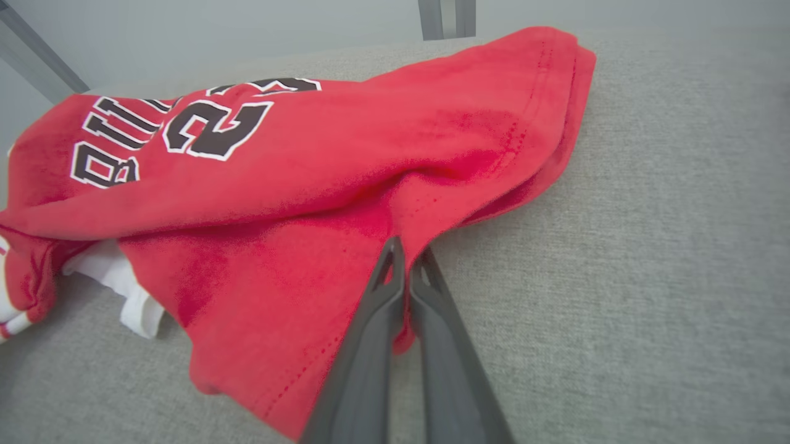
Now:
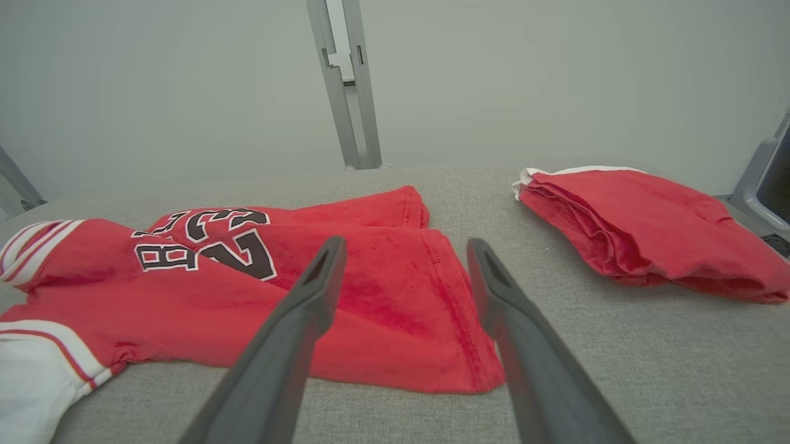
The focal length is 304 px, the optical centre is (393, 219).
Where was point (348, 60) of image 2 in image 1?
out of view
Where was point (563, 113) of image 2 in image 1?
out of view
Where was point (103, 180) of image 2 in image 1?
[144, 68]
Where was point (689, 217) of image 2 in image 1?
out of view
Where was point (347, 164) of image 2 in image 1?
[426, 38]
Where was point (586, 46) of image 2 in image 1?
out of view
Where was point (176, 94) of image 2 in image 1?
out of view
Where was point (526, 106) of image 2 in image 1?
out of view
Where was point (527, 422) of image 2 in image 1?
on the gripper
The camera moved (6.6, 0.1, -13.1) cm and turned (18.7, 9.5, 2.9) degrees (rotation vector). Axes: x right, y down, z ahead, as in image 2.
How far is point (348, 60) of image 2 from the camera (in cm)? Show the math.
Same point in image 1: out of view, so can't triangulate
Depth ≈ 63.0 cm
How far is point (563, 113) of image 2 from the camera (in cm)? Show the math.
Same point in image 1: out of view, so can't triangulate
Depth ≈ 66.5 cm
